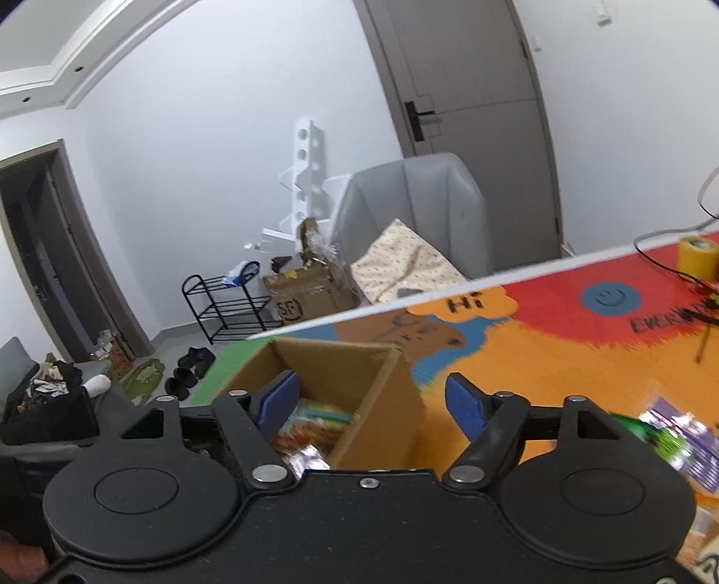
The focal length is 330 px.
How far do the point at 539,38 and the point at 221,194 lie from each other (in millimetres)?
2118

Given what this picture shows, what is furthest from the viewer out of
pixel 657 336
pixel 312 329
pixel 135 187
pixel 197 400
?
pixel 135 187

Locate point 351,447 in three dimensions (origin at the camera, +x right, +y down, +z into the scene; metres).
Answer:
(-0.011, 0.098, 0.204)

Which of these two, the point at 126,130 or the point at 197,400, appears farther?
the point at 126,130

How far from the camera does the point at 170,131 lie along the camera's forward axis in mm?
1778

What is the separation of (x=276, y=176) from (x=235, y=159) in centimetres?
30.1

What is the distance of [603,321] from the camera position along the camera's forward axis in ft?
1.170

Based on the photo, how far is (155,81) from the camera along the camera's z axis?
159.8 centimetres

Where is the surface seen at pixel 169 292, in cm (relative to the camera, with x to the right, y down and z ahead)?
(-161.9, -3.6, 239.8)

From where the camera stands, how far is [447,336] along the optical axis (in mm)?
443

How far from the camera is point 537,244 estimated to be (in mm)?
1953

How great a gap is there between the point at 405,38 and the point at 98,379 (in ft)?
7.638

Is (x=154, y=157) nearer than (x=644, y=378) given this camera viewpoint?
No

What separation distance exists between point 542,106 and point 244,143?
5.883 ft

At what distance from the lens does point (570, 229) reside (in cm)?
173.7

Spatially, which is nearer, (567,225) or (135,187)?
(567,225)

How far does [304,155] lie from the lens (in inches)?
69.55

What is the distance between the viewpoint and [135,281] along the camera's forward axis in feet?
7.818

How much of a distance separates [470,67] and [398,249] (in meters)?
1.305

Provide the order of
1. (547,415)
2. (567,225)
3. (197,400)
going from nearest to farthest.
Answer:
(547,415)
(197,400)
(567,225)

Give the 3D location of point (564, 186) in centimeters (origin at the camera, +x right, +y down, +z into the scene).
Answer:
(114.3, -64.4, 164.8)

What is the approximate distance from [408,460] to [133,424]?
27.4cm

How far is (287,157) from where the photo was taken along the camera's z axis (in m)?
1.839
